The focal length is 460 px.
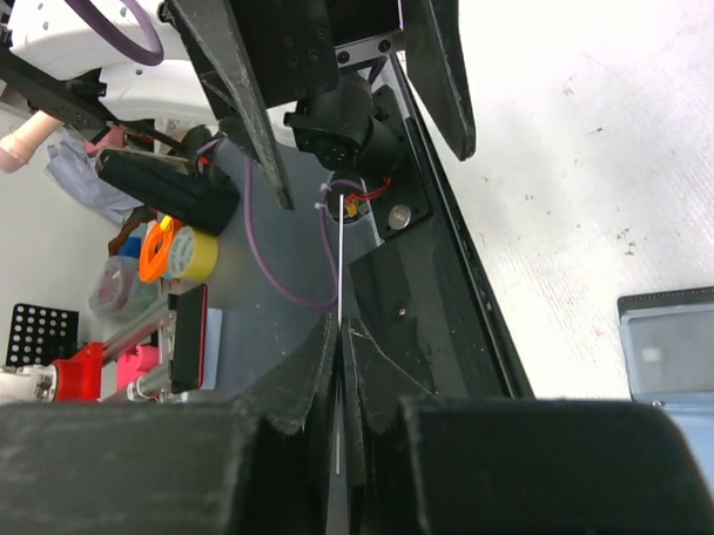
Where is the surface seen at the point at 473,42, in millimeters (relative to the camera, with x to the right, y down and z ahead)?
(130, -250, 511)

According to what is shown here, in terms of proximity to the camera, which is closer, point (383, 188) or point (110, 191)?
point (383, 188)

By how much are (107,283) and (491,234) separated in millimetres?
2306

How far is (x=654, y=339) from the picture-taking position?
0.334 metres

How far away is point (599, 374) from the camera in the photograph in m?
0.359

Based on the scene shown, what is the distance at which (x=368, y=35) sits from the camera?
21.2 centimetres

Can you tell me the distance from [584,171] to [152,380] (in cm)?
70.0

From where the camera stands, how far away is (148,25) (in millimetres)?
317

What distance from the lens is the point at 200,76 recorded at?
0.625 ft

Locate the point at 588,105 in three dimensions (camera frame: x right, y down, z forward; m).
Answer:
(0.206, -0.145, 0.411)

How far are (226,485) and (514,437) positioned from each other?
0.021 metres

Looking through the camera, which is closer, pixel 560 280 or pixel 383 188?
pixel 560 280

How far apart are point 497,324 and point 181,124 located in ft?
2.315

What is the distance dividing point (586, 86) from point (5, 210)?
2.548m

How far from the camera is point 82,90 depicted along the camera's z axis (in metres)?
0.432

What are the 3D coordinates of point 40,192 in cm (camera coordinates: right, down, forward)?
(-162.0, -38.2, 231.2)

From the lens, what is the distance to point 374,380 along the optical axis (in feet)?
0.293

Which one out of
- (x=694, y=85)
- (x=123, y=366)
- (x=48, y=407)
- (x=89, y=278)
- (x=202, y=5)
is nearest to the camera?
(x=48, y=407)

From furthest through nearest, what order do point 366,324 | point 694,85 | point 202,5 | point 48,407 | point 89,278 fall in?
point 89,278 → point 366,324 → point 694,85 → point 202,5 → point 48,407

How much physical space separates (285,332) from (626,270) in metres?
0.398

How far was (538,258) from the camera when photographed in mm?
411

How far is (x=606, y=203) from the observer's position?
1.257 ft

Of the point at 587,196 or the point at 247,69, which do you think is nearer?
the point at 247,69
